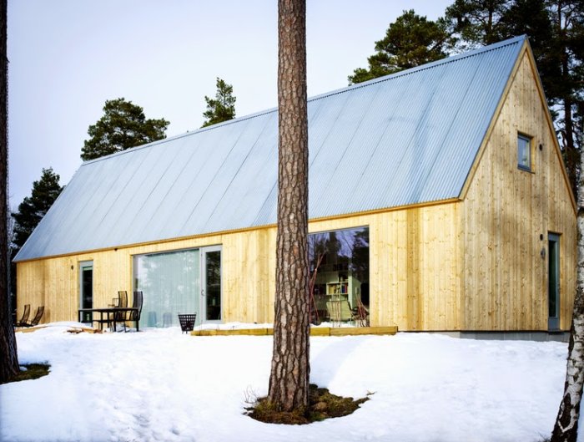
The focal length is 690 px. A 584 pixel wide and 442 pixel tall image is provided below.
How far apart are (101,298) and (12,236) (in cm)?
2096

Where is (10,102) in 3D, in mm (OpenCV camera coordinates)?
(-3573, -1503, 8734)

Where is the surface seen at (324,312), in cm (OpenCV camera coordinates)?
(62, 176, 1330)

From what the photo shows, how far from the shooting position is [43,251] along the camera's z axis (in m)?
20.2

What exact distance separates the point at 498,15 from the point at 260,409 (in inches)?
875

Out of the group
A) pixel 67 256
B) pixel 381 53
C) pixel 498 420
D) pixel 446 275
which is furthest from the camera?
pixel 381 53

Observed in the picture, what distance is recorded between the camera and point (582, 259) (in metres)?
5.96

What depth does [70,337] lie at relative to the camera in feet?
38.5

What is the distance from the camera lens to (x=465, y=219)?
11.5 meters

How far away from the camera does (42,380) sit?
7395 mm

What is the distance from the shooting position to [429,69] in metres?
14.3

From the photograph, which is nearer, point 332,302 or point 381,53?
point 332,302

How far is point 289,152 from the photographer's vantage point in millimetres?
7668

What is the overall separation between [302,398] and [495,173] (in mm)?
6833

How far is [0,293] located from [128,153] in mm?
13969

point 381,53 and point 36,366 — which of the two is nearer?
point 36,366

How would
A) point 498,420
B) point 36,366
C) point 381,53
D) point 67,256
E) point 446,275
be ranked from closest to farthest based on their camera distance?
point 498,420
point 36,366
point 446,275
point 67,256
point 381,53

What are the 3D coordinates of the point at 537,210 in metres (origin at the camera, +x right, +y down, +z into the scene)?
(4.85, -0.21, 13.58)

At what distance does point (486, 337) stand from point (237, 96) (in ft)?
95.1

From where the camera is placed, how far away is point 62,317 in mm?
19328

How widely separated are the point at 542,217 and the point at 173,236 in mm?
8166

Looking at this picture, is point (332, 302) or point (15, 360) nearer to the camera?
point (15, 360)

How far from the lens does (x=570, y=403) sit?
5.89 metres
